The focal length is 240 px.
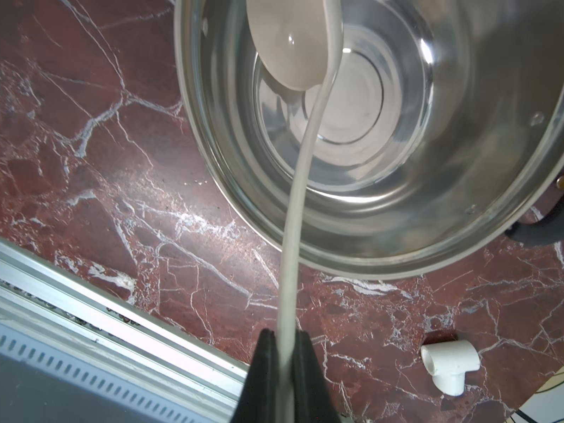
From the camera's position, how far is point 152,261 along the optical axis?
28.5cm

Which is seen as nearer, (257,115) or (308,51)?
(308,51)

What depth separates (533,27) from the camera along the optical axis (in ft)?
0.521

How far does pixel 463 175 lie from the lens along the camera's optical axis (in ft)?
0.663

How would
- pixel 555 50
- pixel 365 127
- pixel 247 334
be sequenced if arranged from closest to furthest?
pixel 555 50 < pixel 365 127 < pixel 247 334

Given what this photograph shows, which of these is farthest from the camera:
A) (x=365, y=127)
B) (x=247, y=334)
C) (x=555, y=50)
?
(x=247, y=334)

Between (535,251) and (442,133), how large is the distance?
9.21 inches

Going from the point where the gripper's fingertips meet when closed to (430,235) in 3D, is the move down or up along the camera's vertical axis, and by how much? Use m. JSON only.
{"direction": "up", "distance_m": 0.031}

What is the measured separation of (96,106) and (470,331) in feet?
1.768

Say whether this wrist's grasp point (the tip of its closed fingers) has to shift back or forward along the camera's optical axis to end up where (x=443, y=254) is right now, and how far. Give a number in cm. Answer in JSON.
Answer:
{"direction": "forward", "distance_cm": 7.6}

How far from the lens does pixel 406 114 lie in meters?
0.253

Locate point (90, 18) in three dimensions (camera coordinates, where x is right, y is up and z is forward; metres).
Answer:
(-0.176, 0.166, 0.220)

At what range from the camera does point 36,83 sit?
232 mm

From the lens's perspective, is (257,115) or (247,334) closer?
(257,115)

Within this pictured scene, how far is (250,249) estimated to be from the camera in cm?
28.8

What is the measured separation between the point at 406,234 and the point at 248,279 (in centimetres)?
18.9

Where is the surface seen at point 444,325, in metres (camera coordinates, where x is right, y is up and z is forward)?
(0.233, -0.151, 0.335)

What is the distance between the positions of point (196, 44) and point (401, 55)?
20.8 cm

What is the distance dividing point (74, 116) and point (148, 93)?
7.7 centimetres

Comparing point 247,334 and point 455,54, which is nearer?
point 455,54

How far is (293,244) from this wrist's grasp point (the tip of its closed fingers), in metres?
0.037

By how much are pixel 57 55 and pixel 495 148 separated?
1.301 feet

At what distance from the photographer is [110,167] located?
25.5 centimetres

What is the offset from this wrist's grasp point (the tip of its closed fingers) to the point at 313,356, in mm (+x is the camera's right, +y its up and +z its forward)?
(7, 5, -18)

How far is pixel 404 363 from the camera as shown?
0.350 metres

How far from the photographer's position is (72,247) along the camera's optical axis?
0.275 metres

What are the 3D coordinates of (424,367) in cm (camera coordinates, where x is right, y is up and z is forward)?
(21.4, -21.9, 35.4)
